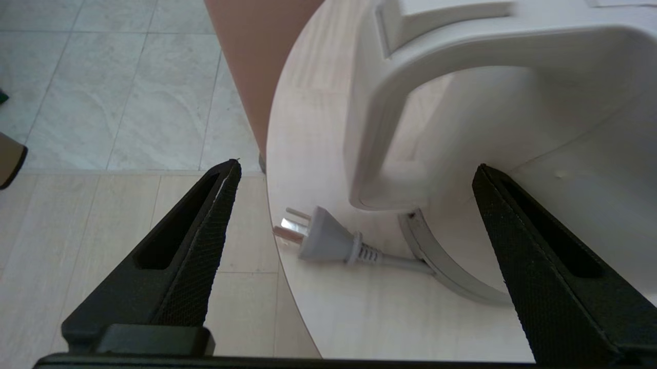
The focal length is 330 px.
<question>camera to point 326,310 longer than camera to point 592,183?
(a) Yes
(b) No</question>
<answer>(a)</answer>
